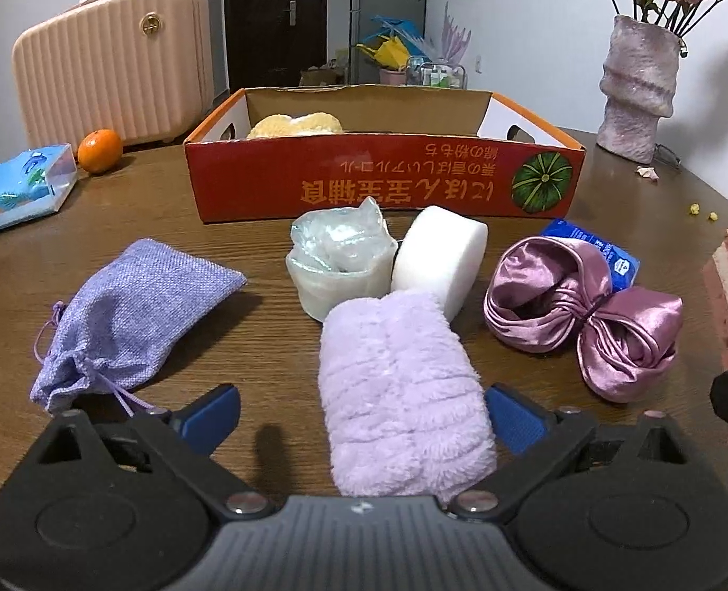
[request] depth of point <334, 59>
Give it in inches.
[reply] Measured from the camera, point <334, 59> is 160.9 in away.
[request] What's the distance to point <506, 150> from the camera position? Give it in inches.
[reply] From the viewpoint of this photo, point <506, 150> is 11.0 in away.
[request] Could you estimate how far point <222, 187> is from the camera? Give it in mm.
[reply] From the lens, point <222, 187> is about 283 mm away.
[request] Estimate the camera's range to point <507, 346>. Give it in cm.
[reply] The depth of point <507, 346> is 21.0 cm.
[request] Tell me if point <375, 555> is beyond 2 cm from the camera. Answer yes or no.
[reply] yes
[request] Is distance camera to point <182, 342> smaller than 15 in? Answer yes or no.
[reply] yes
